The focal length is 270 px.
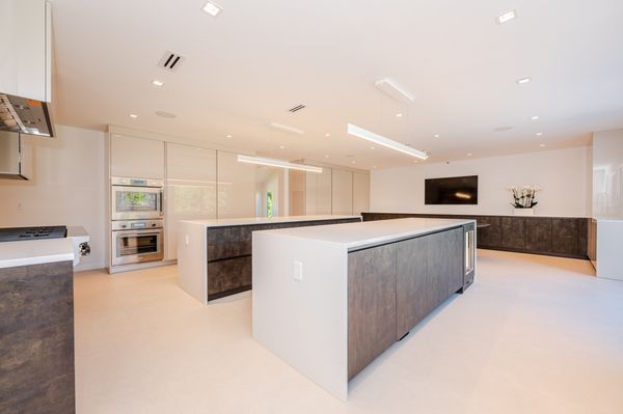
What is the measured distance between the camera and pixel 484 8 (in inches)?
70.4

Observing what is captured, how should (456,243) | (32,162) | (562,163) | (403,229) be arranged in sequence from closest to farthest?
(403,229) < (456,243) < (32,162) < (562,163)

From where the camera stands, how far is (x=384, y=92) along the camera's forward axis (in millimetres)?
3082

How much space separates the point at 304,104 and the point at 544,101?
3.03 metres

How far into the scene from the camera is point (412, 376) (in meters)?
1.89

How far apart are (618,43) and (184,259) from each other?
4959mm

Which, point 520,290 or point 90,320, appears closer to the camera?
point 90,320

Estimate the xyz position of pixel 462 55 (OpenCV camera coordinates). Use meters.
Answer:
(1.34, -1.34, 2.35)

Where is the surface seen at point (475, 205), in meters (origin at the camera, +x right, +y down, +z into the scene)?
(4.66, -0.03, 7.58)

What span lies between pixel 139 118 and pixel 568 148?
8.88 meters

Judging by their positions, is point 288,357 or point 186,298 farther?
point 186,298

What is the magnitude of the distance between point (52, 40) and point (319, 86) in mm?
2323

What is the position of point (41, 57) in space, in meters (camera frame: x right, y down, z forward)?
(-1.75, -0.97, 1.72)

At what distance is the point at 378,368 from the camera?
1973 mm

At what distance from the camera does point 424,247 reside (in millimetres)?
2619

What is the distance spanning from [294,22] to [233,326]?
8.93ft

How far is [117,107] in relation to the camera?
363 cm

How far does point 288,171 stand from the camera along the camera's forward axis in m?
7.82

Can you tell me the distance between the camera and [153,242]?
4.93m

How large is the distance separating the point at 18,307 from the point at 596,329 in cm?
436

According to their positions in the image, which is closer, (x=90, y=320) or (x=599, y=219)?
(x=90, y=320)

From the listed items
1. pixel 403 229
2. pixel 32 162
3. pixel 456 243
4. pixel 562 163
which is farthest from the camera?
pixel 562 163

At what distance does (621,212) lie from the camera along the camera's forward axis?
4.61m
